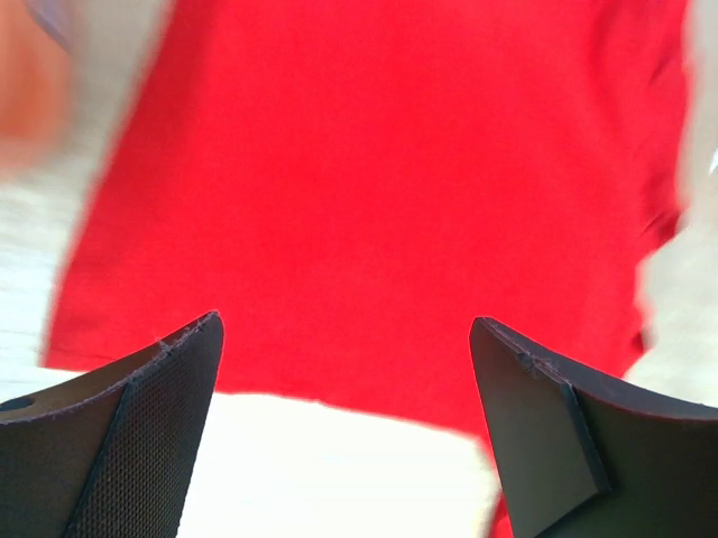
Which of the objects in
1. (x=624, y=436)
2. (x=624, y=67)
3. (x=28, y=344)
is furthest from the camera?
(x=624, y=67)

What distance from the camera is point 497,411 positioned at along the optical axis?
4.81 inches

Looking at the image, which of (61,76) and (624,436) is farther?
(61,76)

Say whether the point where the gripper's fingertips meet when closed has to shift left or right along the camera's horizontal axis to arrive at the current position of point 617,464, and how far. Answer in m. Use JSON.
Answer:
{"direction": "right", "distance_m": 0.044}

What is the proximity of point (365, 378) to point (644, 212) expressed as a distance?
12.87 inches

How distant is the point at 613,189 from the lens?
0.425m

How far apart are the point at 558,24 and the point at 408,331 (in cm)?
30.0

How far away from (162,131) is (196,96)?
0.111 ft

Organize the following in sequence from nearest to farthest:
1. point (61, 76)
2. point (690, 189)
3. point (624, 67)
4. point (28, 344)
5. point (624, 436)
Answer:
point (624, 436)
point (61, 76)
point (28, 344)
point (624, 67)
point (690, 189)

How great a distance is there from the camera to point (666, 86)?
1.410 ft

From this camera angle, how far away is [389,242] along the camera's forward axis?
1.195 ft

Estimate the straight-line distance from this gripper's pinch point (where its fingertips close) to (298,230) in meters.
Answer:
0.202

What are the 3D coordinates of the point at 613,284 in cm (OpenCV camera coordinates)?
(25.6, 1.3, 44.2)

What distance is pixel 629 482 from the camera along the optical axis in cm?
6.5

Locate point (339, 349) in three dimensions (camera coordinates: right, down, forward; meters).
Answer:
(-0.017, 0.064, 0.366)

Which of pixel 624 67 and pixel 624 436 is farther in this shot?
pixel 624 67

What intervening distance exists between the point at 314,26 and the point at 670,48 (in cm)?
35.0

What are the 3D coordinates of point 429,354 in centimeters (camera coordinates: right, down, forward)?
(6.2, 7.4, 39.4)

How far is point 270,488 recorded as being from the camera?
36.9 cm

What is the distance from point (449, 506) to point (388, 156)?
1.119ft

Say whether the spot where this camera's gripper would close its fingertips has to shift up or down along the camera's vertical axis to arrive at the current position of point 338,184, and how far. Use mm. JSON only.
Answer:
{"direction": "up", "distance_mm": 86}

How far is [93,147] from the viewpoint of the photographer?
28.9 centimetres

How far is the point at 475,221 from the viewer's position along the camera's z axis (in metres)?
0.386

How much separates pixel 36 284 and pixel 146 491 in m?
0.265

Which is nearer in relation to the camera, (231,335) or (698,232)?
(231,335)

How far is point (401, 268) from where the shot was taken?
0.371 metres

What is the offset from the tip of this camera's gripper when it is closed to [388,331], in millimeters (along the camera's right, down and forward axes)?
(28, 33, 227)
